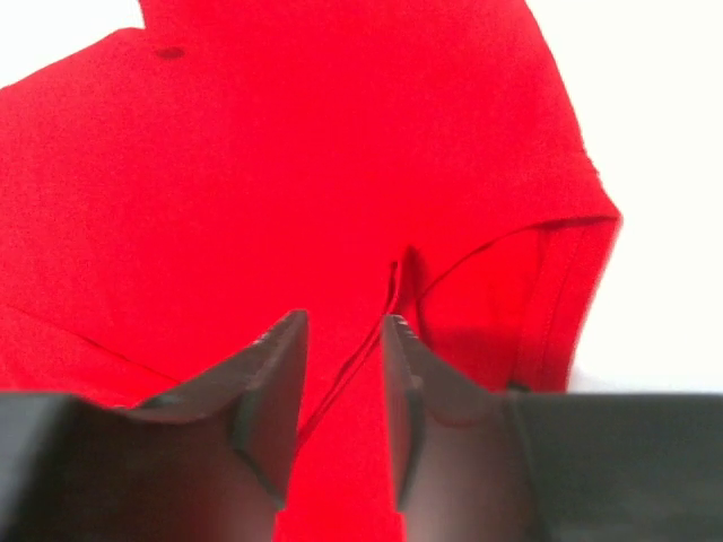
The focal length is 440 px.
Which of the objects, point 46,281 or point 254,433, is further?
point 46,281

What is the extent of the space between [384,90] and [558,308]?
126 millimetres

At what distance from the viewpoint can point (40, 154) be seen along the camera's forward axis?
15.41 inches

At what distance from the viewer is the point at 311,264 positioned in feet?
0.80

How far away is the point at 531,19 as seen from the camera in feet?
0.57

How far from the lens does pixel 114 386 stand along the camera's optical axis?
359mm

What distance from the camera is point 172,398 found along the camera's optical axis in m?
0.08

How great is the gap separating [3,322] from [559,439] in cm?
57.9

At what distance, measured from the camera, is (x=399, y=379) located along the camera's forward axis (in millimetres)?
89

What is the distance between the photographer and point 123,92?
1.047ft

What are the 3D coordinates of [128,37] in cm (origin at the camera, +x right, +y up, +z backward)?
(-16.6, 17.1, -31.1)

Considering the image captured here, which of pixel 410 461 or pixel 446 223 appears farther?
pixel 446 223

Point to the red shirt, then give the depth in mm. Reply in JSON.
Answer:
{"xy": [284, 158], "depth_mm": 246}

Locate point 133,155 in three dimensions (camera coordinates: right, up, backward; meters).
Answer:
(-0.166, 0.089, -0.320)

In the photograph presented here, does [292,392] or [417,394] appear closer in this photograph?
[417,394]

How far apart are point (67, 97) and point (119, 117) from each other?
0.257 ft

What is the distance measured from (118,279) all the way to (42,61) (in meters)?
0.21

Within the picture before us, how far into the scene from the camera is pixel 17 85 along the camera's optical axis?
0.40 metres
